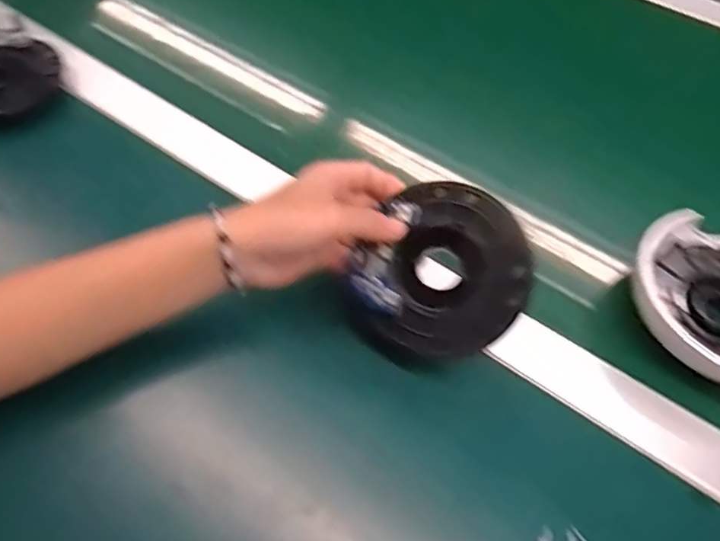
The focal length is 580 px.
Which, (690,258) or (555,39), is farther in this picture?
(555,39)

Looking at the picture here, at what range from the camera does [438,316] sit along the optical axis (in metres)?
0.35

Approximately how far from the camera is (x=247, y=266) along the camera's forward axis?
1.059 ft

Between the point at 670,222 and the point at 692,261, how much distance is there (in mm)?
43

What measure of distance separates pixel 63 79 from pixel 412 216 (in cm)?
33.4

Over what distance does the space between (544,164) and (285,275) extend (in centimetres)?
79.1

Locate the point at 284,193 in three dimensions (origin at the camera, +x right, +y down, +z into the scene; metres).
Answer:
(-0.046, -0.045, 0.333)

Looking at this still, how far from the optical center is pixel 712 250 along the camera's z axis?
433 mm

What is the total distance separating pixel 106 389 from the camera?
369 mm

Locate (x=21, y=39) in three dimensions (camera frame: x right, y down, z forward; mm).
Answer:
(-299, -204, 469)

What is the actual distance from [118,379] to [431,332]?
0.667ft

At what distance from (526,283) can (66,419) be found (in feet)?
0.96

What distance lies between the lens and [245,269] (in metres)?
0.32

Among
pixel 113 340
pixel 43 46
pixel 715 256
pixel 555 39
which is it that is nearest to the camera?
pixel 113 340

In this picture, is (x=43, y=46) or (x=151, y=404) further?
(x=43, y=46)

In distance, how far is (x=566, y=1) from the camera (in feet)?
2.86

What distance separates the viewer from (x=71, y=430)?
1.168 feet

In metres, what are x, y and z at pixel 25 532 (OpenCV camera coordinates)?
(-0.199, 0.154, 0.335)

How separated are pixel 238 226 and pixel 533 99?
79.6cm

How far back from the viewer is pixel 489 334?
0.35m

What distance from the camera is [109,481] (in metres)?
0.36

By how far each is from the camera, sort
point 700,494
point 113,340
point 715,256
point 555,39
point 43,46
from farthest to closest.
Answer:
point 555,39, point 43,46, point 715,256, point 700,494, point 113,340

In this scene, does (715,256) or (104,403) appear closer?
(104,403)
